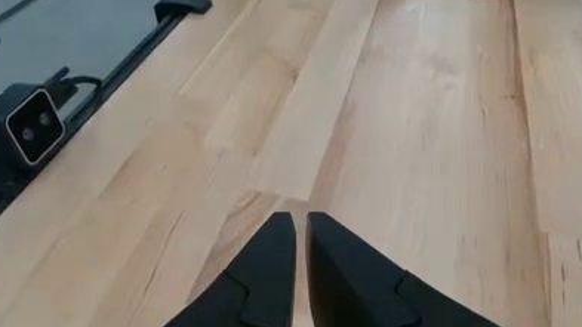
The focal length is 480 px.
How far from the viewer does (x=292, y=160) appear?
1.117 feet

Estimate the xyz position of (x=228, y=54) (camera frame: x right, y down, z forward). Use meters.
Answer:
(-0.059, -0.104, 0.450)

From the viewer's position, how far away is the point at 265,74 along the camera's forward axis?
42.3 cm

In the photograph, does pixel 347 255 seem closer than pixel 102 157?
Yes

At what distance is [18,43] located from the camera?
6.792 ft

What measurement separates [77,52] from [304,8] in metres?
1.790

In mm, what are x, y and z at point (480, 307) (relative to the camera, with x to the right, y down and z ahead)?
(98, 75, 259)

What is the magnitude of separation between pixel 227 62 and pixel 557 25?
32.1 centimetres

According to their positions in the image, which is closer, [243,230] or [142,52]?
[243,230]

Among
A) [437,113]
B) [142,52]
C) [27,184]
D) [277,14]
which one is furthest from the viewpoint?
[277,14]

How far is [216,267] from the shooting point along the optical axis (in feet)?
0.905

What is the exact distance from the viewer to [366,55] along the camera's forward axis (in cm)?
44.3

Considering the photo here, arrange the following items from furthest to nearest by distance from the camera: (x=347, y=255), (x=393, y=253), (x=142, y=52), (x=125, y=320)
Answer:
1. (x=142, y=52)
2. (x=393, y=253)
3. (x=125, y=320)
4. (x=347, y=255)

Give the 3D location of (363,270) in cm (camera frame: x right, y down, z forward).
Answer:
(1.1, 1.7, 7.8)

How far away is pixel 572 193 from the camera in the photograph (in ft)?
1.040

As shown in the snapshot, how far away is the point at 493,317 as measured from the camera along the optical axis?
0.254 meters

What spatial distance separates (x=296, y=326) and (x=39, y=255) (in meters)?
0.160

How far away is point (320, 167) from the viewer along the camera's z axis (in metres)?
0.335

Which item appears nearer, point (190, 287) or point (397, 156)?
point (190, 287)

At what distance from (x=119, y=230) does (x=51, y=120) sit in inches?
4.14

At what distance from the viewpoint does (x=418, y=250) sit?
285 millimetres

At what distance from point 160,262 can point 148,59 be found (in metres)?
0.234

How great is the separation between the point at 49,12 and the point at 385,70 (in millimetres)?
2357
